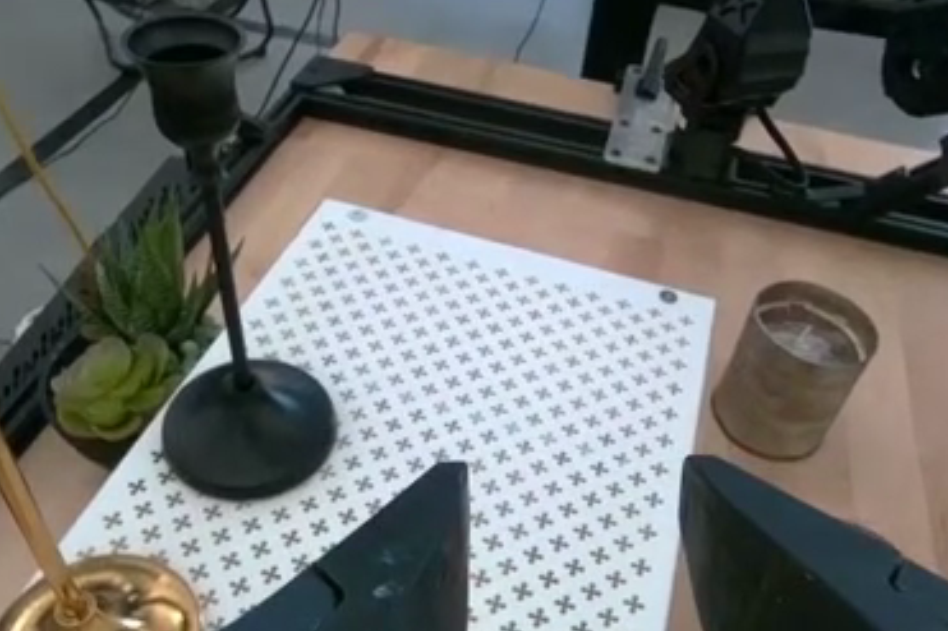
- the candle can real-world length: 11 centimetres
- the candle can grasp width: 7 centimetres
